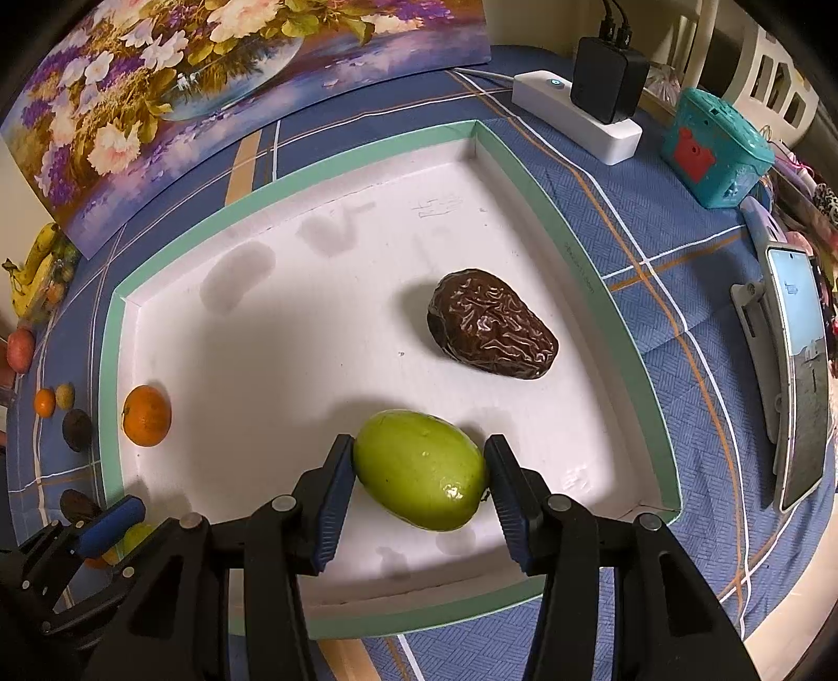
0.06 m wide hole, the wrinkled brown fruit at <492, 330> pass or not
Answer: yes
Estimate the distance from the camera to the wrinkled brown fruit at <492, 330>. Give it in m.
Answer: 0.116 m
